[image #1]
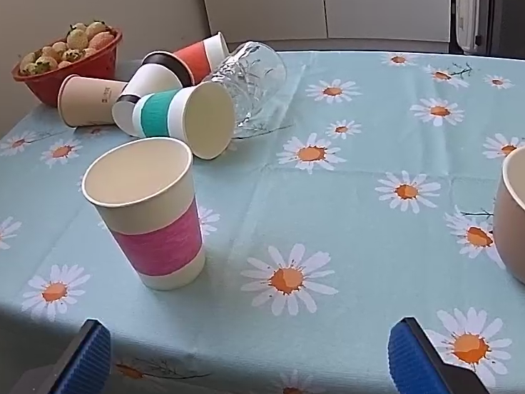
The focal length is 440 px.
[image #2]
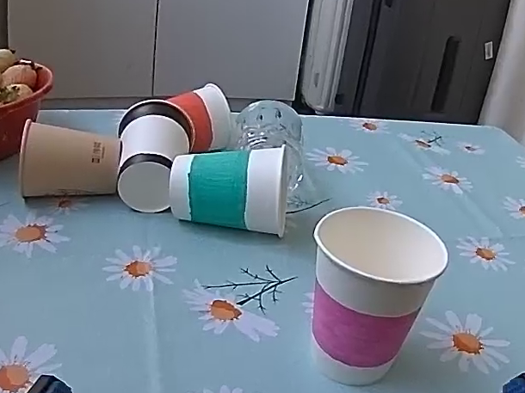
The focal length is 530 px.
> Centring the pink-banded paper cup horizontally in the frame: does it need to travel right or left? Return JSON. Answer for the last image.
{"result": "left"}
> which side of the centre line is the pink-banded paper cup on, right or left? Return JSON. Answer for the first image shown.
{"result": "left"}
